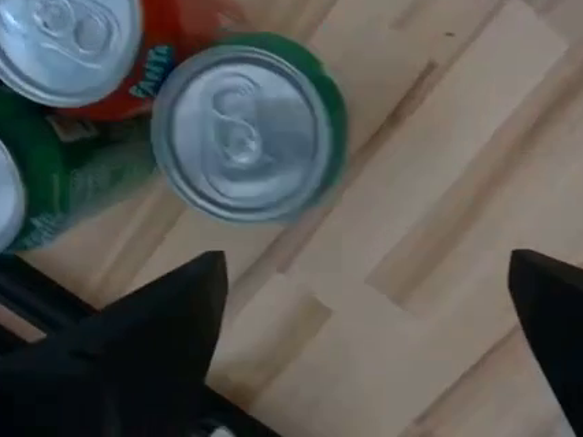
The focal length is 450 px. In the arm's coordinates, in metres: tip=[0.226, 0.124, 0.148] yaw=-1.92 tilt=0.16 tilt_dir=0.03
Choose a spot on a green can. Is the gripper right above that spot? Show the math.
Green can: pixel (245, 129)
Where the gripper would land: (358, 176)
Error right in the picture ~ -0.036 m
Error up in the picture ~ 0.034 m
Picture right, in the arm's axes = (cos(yaw), sin(yaw)) = (cos(-1.92), sin(-1.92)) = (-0.342, -0.940)
Picture up, in the arm's axes = (-sin(yaw), cos(yaw)) = (0.940, -0.342)
Move = error right * picture right + error up * picture up = -0.036 * (-0.342, -0.940) + 0.034 * (0.940, -0.342) = (0.044, 0.022) m
Goal = tip + move = (0.226, 0.124) + (0.044, 0.022) = (0.270, 0.146) m
Distance to move = sqrt(0.044**2 + 0.022**2) = 0.049 m
Lined up (within 0.02 m)? 0.049 >= 0.02, so no
